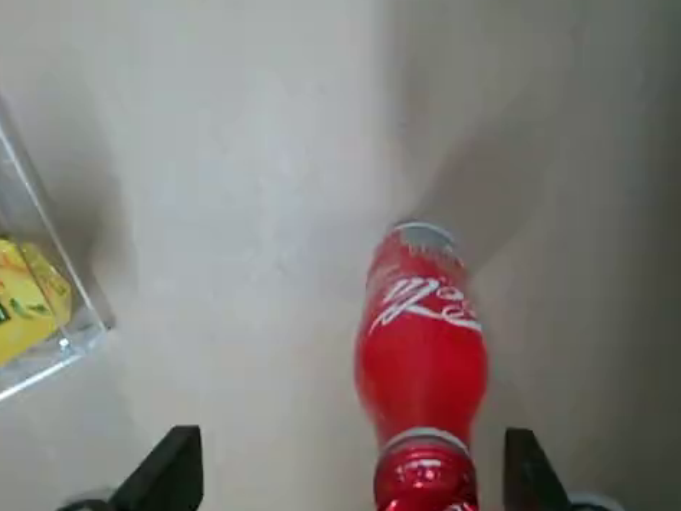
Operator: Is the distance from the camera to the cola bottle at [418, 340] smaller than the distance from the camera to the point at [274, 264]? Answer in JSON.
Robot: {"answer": true}
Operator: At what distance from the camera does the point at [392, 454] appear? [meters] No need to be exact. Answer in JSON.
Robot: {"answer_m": 0.16}
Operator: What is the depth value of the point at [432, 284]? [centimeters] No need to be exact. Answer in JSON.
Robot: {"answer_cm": 22}
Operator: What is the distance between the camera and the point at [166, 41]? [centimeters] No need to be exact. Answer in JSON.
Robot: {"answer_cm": 29}
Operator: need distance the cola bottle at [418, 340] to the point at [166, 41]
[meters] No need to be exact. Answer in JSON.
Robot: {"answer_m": 0.21}
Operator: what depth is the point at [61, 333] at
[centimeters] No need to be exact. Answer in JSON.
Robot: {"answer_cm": 34}
